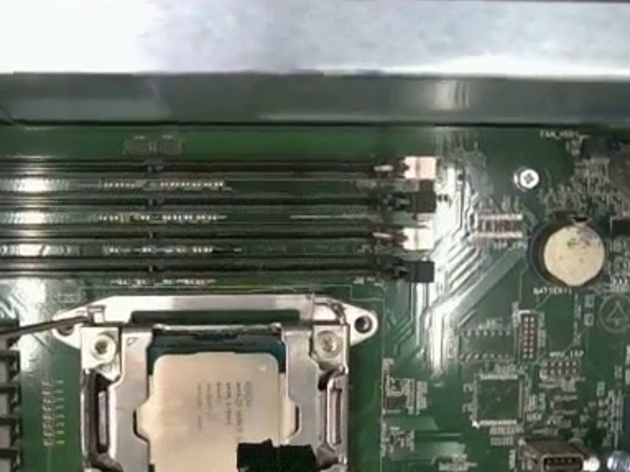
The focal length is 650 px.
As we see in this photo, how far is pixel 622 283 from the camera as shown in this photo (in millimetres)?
229

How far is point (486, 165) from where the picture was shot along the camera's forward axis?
0.218 m

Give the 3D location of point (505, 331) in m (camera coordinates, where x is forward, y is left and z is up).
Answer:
(0.224, -0.062, -0.031)

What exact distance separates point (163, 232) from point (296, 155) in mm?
49

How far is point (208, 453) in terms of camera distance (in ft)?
0.666

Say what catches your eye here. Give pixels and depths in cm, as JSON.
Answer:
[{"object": "cpu", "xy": [208, 408], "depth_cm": 20.2}, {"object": "motherboard", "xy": [484, 380], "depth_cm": 22.5}]

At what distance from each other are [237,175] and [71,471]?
0.362ft

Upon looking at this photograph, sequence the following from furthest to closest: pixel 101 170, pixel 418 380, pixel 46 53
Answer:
pixel 418 380 → pixel 101 170 → pixel 46 53

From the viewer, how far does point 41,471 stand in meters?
0.203

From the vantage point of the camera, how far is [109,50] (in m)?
0.053

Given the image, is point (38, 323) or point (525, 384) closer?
point (38, 323)

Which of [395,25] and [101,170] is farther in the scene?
[101,170]

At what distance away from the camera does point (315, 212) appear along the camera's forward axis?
0.208m

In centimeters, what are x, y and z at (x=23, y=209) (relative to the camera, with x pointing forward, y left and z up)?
(19.4, 9.1, 0.8)

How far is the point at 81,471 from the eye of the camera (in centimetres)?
20.5

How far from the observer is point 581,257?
0.219m

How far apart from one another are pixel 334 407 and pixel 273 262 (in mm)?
50

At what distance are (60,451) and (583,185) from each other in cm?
19.2
